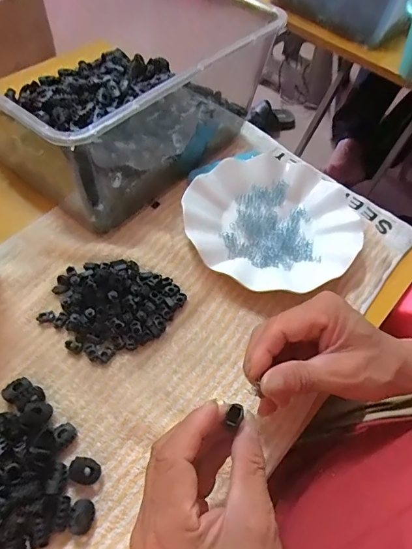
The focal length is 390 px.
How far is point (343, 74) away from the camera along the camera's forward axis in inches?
40.89

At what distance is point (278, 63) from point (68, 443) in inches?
55.66

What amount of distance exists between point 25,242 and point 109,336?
0.14 metres

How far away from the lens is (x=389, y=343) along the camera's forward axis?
280 millimetres

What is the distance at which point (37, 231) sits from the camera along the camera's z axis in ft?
1.31

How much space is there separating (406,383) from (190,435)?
16.5 cm

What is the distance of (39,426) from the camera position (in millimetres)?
297

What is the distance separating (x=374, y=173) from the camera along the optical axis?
1245mm

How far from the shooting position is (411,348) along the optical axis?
28.6 cm

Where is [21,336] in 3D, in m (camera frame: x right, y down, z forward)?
(-0.165, 0.056, 0.346)

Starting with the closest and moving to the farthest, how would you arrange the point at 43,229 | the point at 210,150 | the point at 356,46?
the point at 43,229 → the point at 210,150 → the point at 356,46

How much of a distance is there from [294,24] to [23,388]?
74.0cm

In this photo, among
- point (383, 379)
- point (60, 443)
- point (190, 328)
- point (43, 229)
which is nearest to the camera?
point (383, 379)

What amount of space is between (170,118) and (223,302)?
22.8cm

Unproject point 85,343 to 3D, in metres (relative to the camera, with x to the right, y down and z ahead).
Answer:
(-0.106, 0.060, 0.339)

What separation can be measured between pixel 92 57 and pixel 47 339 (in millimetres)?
431

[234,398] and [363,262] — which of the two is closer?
[234,398]

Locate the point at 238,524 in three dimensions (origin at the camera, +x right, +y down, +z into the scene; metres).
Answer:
(0.018, 0.136, 0.209)

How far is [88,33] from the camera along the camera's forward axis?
1.39 m

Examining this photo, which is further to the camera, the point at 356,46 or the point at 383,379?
the point at 356,46

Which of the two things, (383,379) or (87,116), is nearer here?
(383,379)

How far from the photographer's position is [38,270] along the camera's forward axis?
37.9 cm

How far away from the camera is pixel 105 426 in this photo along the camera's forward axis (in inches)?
12.20
